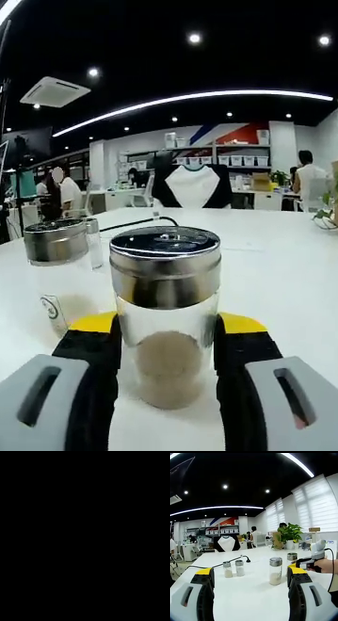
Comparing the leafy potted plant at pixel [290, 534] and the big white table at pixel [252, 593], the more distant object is the leafy potted plant.
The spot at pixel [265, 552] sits 88.5 cm from the camera.
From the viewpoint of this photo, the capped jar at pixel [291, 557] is 29.4 cm away.
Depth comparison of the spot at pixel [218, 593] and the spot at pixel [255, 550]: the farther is the spot at pixel [255, 550].
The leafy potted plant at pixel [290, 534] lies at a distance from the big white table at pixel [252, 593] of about 81.0 cm.
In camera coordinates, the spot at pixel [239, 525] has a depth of 516.4 cm.
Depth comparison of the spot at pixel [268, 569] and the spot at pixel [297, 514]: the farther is the spot at pixel [297, 514].
